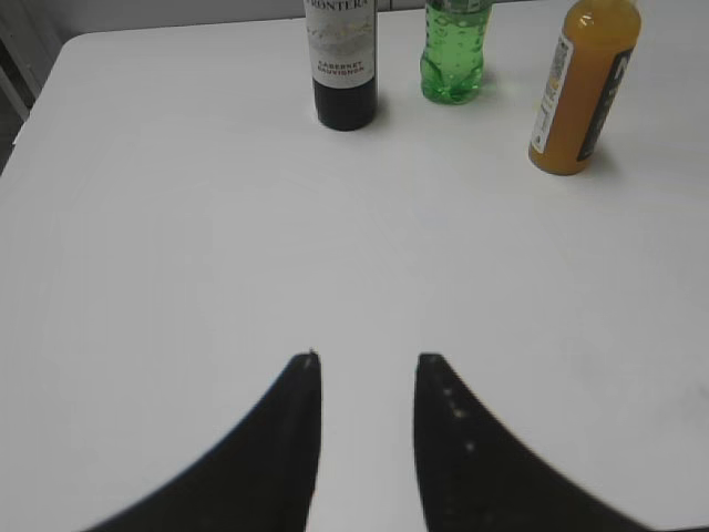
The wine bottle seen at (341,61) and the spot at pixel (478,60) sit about 14.0 cm from each other.
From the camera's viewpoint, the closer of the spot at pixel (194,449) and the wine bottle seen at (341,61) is the spot at pixel (194,449).
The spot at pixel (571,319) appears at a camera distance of 38.9 cm.
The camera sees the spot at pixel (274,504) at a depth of 6.8 cm.
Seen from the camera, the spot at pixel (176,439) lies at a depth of 35.3 cm.
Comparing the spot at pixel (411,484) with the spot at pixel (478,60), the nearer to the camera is the spot at pixel (411,484).
